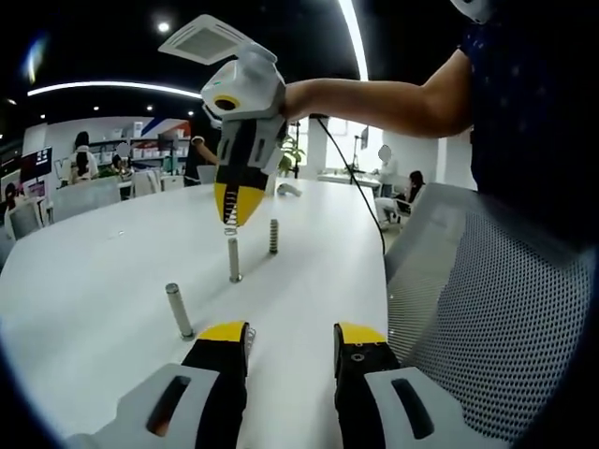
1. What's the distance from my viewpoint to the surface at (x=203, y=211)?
596 millimetres
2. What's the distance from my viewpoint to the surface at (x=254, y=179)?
205 millimetres
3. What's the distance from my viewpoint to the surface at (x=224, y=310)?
195 millimetres
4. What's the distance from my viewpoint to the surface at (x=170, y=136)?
3024 millimetres
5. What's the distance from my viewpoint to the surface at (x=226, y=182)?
216 millimetres
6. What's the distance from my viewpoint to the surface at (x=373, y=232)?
493 millimetres
